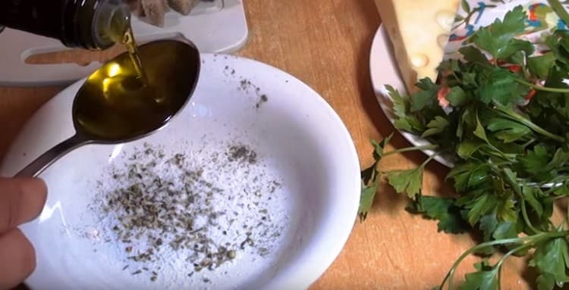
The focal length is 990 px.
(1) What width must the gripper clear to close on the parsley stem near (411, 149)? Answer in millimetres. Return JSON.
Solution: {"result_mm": 2}
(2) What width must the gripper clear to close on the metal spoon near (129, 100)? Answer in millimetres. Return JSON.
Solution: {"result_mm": 46}
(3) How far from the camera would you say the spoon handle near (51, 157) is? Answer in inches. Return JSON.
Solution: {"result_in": 19.8}
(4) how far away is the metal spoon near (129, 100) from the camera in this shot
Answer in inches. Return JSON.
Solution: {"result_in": 21.4}
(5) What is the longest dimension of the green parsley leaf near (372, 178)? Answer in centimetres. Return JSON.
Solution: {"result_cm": 4.8}
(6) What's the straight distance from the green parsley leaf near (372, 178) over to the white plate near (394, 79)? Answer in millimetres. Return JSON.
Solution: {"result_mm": 72}
